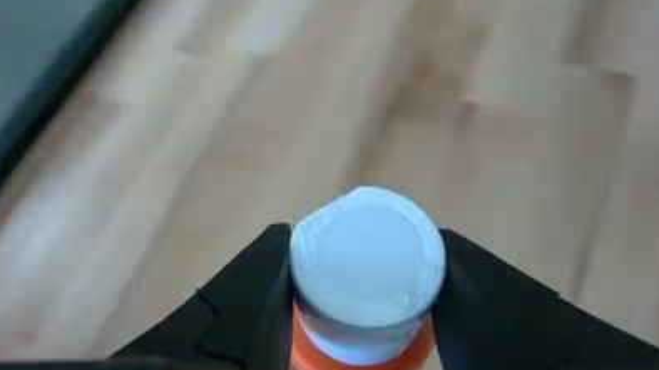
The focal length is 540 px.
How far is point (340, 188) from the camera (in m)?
0.317
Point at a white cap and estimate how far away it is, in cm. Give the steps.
Location: (367, 243)
Edge pixels: (291, 257), (444, 257)
Size in pixels = 444 − 291 = 153 px
Physical size ≈ 2.6 cm
Depth = focal length × physical size / size in pixels = 540 × 2.6 / 153 = 9.2 cm
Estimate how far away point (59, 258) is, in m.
0.336
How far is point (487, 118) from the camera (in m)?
0.319
